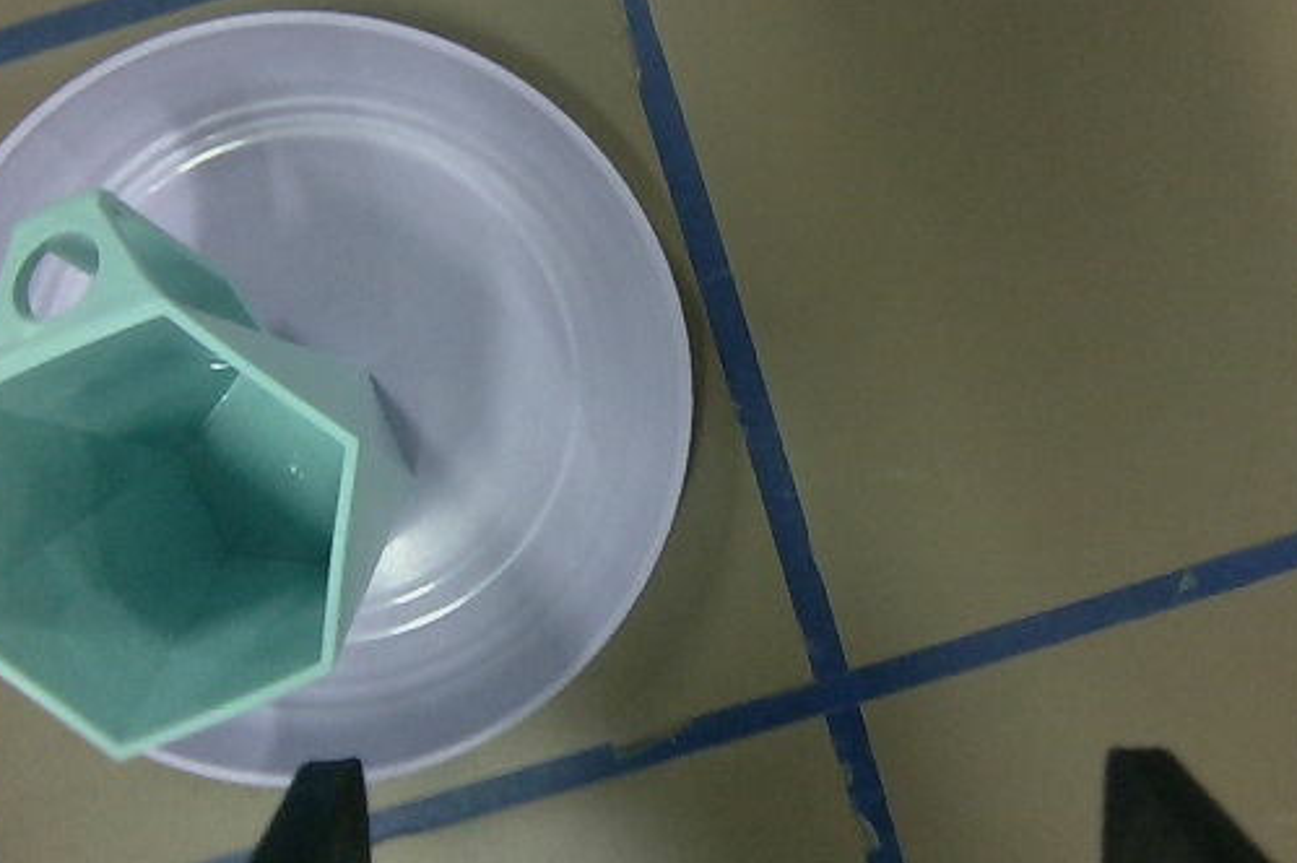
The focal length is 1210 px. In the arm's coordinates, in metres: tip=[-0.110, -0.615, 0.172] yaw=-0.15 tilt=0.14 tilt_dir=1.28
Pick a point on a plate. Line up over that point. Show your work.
Plate: at (409, 214)
Going straight down, the gripper lands at: (672, 573)
Offset right in the image ≈ -0.070 m
Offset up in the image ≈ 0.101 m
Image right, in the arm's axes = (cos(yaw), sin(yaw)) = (cos(-0.15), sin(-0.15)) = (0.989, -0.149)
Image up, in the arm's axes = (-sin(yaw), cos(yaw)) = (0.149, 0.989)
Move = offset right * image right + offset up * image up = -0.070 * (0.989, -0.149) + 0.101 * (0.149, 0.989) = (-0.054, 0.110) m
Goal = tip + move = (-0.110, -0.615) + (-0.054, 0.110) = (-0.164, -0.505) m
Length of the move = sqrt((-0.054)^2 + 0.110^2) = 0.123 m
Lined up already (within 0.02 m)? 0.123 >= 0.02, so no
